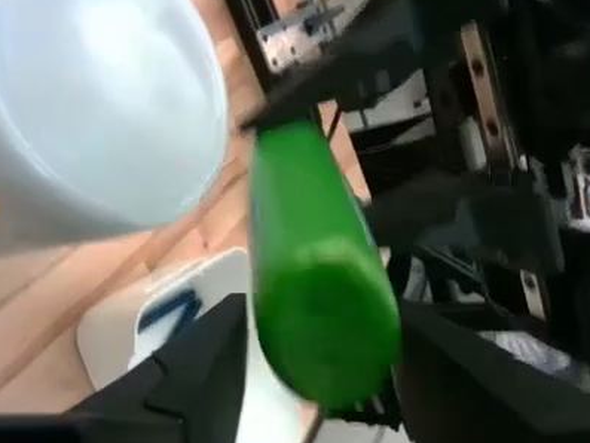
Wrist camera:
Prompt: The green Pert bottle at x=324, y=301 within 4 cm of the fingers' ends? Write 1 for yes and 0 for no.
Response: 1

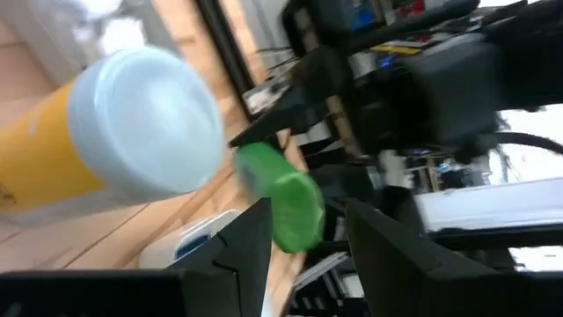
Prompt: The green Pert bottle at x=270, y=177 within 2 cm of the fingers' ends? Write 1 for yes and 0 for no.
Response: 0

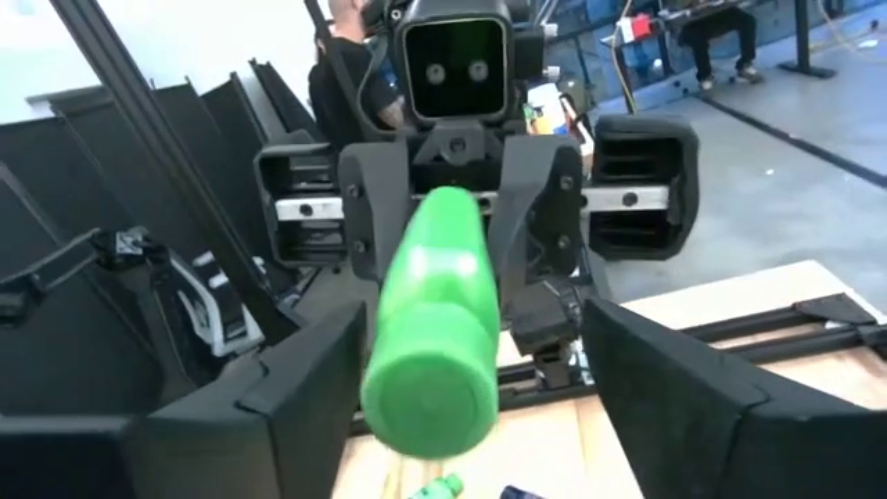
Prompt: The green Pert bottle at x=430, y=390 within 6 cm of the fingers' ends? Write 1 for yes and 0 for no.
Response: 1

